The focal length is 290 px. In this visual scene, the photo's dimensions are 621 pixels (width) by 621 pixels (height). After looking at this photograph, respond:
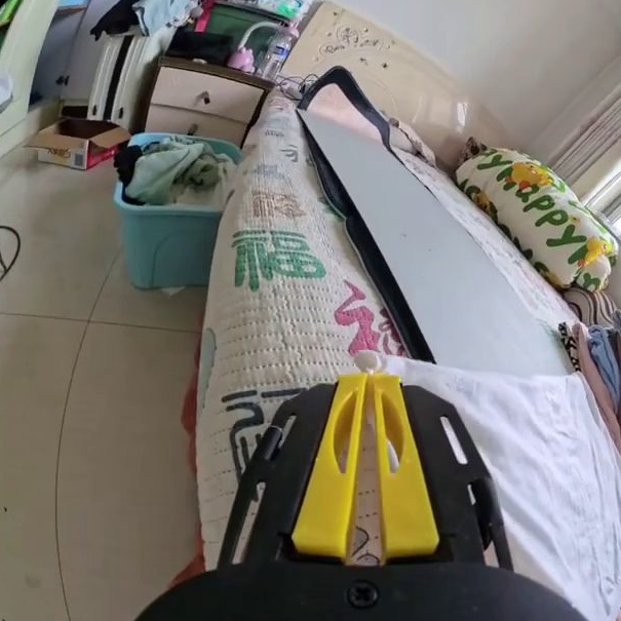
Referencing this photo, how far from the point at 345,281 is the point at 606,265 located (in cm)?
164.6

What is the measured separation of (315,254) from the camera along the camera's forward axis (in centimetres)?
32.2

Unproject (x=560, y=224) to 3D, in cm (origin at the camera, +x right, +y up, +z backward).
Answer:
(121.6, 51.4, -107.5)

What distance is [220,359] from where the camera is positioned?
215 mm

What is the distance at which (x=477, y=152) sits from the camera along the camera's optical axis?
5.360 feet

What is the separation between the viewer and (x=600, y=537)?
0.14 m

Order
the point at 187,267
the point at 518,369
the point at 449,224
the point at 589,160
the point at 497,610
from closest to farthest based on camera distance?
the point at 497,610
the point at 518,369
the point at 449,224
the point at 187,267
the point at 589,160

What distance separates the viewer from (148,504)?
0.43 metres

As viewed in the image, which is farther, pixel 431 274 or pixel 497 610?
pixel 431 274

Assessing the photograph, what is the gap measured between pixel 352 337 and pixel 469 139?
218.6 centimetres

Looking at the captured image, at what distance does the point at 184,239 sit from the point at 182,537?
0.66 m

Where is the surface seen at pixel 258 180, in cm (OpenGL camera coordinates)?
(-8.9, 20.9, -44.8)

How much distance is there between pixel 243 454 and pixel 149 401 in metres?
0.55

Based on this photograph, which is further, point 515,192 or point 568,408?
point 515,192

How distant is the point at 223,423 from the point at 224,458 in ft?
0.08

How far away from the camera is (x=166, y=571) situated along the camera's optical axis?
0.35 metres

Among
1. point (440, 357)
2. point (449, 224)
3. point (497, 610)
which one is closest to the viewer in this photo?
point (497, 610)

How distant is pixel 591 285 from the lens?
1.04 meters

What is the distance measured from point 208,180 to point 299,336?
28.49 inches

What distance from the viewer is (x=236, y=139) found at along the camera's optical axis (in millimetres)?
1309

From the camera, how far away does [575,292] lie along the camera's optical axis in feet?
3.69

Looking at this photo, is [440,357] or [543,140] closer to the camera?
[440,357]

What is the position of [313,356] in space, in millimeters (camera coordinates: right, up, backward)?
(2, -34, -215)
